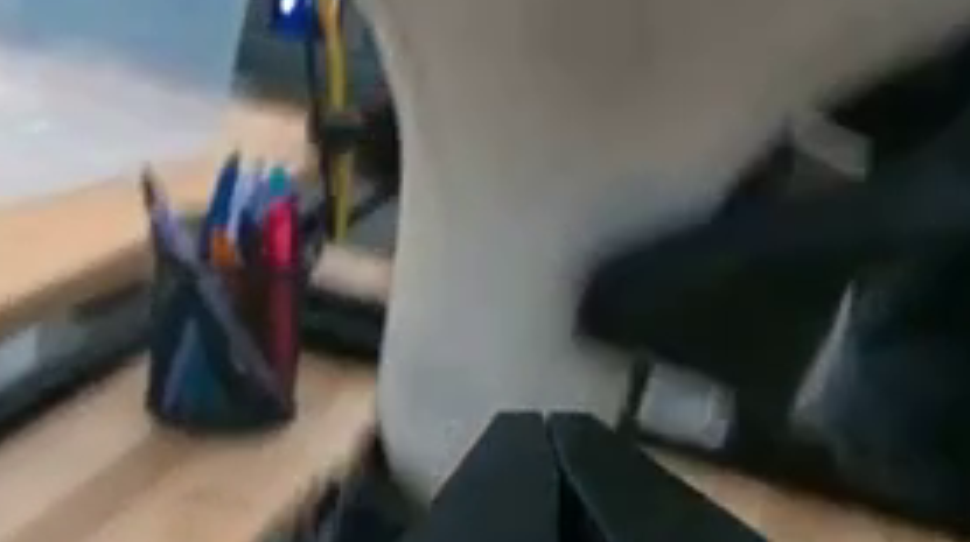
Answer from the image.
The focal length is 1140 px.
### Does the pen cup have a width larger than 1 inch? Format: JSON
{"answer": true}

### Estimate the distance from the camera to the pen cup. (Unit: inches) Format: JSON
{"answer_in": 22.2}

